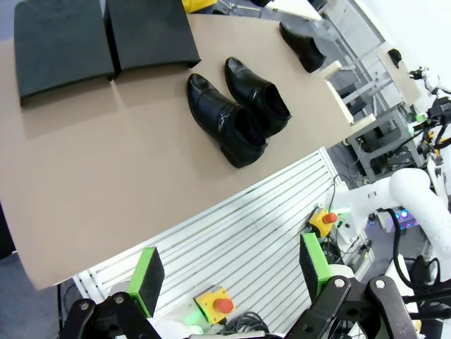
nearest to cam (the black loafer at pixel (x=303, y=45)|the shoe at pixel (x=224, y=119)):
the shoe
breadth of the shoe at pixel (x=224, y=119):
4 inches
